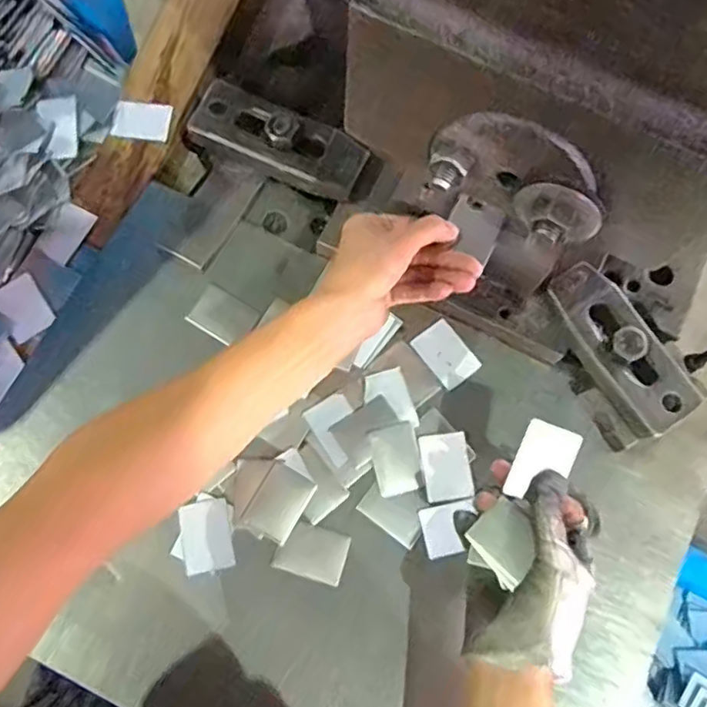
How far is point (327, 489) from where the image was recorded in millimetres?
441

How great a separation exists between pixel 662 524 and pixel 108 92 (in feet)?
1.829

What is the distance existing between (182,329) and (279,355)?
15.6 cm

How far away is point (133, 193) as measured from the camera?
1.686 ft

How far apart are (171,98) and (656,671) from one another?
691 millimetres

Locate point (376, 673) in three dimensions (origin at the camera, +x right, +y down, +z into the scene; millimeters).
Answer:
(16, 218, 413)

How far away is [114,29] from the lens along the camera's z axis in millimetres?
515

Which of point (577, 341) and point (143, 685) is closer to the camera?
point (143, 685)

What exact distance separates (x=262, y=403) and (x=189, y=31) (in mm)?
387

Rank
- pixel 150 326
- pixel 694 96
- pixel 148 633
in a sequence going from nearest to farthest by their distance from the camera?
pixel 694 96
pixel 148 633
pixel 150 326

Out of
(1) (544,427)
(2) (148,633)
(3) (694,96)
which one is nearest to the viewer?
(3) (694,96)

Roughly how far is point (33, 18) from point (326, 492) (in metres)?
0.458

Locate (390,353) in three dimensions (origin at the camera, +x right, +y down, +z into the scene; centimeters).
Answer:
(2.8, 0.1, 47.1)

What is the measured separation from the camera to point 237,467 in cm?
44.2

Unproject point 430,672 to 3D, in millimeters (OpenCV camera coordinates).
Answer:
(51, 214, 408)

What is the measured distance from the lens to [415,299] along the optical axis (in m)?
0.418

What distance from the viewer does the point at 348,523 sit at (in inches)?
17.19

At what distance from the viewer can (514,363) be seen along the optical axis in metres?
0.483

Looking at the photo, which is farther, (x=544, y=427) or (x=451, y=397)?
(x=451, y=397)

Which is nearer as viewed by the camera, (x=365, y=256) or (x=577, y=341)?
(x=365, y=256)

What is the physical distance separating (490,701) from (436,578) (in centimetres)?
10.3

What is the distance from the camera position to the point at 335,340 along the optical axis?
36.6 cm

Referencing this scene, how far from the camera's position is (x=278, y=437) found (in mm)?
448
